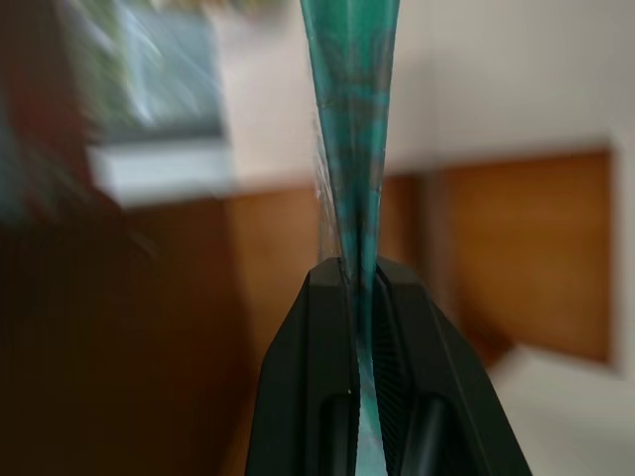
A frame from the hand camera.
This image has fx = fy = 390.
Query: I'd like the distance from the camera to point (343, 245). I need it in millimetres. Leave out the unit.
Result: 83
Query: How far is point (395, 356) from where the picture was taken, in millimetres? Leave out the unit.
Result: 66
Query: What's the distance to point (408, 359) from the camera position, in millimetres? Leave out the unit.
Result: 63
